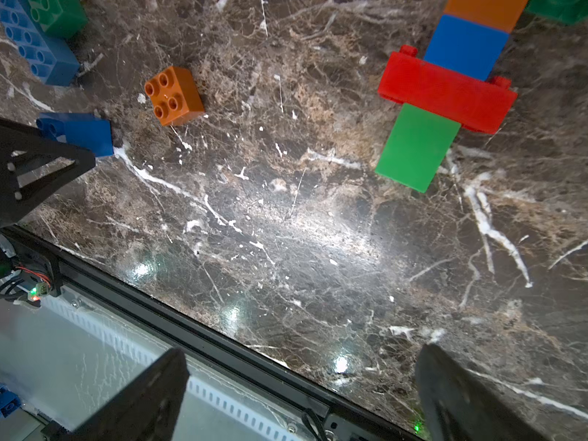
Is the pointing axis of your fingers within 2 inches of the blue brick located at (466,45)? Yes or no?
no
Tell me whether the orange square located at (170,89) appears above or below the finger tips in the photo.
above
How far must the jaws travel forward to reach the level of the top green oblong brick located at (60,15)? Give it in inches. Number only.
7.2
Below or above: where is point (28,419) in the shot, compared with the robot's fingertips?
below
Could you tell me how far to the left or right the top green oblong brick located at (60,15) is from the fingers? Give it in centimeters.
20.0 left
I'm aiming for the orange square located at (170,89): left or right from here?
left
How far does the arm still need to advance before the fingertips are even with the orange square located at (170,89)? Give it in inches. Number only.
5.8
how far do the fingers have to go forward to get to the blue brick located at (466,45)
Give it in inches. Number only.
3.2
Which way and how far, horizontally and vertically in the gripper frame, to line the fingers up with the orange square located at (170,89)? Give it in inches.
4.1 left / 3.4 up
